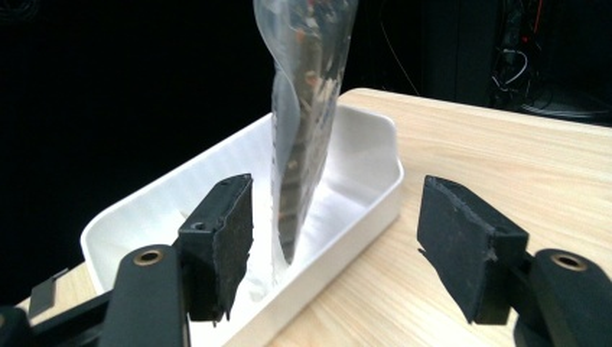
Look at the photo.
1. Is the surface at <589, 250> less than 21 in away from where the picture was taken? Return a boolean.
True
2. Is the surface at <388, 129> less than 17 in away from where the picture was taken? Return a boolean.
True
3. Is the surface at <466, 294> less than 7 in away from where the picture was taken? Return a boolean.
True
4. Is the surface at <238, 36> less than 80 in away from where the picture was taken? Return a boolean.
True
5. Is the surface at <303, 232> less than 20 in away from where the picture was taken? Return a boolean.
True
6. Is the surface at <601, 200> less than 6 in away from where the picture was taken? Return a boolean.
False
